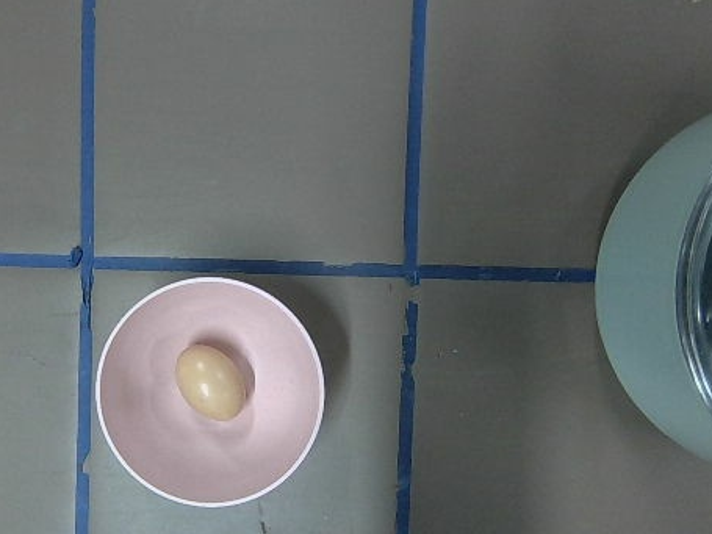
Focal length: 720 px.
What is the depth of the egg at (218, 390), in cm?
50.0
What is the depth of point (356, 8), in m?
0.519
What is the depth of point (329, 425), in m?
0.535
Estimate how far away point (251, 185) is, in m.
0.531
